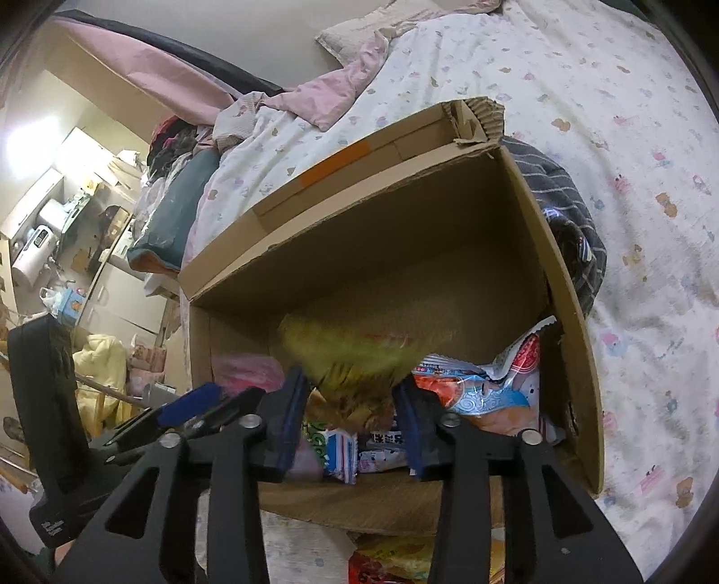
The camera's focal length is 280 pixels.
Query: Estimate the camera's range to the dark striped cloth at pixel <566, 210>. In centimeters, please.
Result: The dark striped cloth at pixel <566, 210> has a depth from the camera of 14.8 cm.
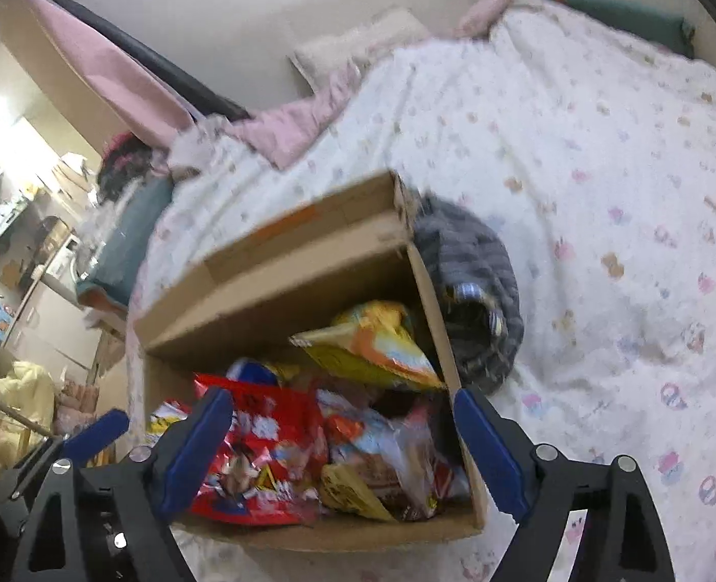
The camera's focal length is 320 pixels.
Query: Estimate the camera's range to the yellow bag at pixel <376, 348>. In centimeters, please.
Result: The yellow bag at pixel <376, 348> has a depth from the camera of 17.4 cm.
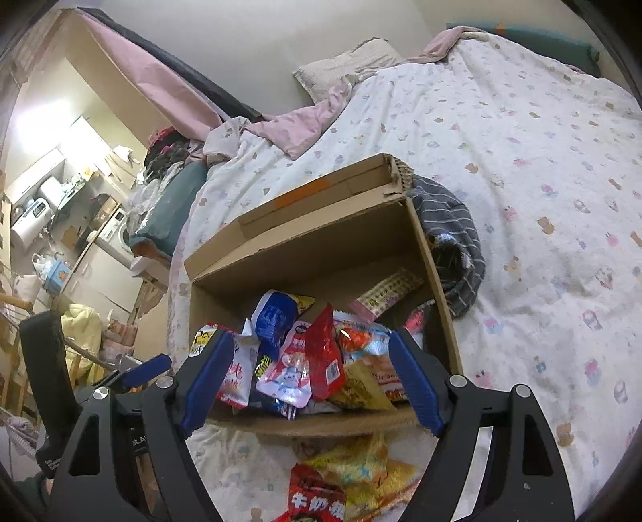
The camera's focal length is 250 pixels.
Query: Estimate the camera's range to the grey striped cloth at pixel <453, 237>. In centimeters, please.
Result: The grey striped cloth at pixel <453, 237> has a depth from the camera of 23.4 cm.
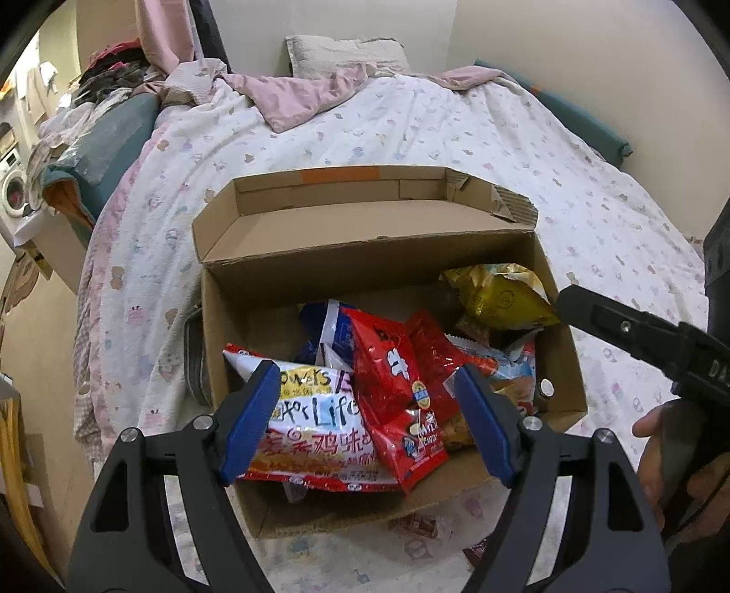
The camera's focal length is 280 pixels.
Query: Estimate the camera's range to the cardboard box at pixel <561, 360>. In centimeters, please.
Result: The cardboard box at pixel <561, 360> has a depth from the camera of 20.9 cm.
